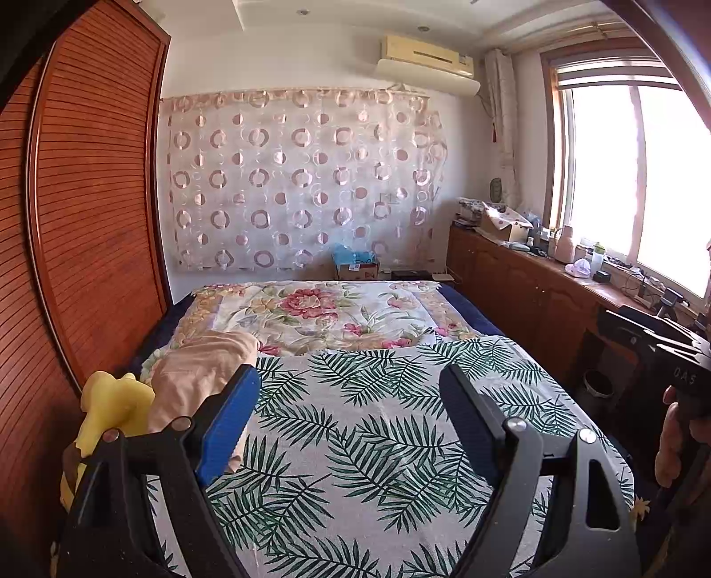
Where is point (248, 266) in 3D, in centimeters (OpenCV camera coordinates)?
(-79.4, -25.8, 206.8)

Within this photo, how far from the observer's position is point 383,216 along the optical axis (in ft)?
6.935

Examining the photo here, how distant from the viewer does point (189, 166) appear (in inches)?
64.88

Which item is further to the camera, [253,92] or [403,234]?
[403,234]

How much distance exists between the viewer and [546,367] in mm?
1272

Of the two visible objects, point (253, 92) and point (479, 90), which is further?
point (479, 90)

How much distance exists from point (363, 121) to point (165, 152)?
1553 mm

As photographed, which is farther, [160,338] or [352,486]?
[160,338]

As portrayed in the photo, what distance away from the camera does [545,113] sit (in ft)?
4.218

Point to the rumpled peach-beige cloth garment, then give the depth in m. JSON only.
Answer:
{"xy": [199, 374], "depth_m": 0.376}

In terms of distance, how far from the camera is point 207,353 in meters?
0.416

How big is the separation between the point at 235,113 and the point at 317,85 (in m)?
0.646

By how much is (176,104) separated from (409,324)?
7.490ft

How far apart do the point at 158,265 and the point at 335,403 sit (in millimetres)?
1159

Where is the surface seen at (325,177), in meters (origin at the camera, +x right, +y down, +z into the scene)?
(-0.177, -0.914, 1.920)

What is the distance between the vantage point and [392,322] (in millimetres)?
1175

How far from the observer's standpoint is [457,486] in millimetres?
250

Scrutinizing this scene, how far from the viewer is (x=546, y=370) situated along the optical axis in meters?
1.265
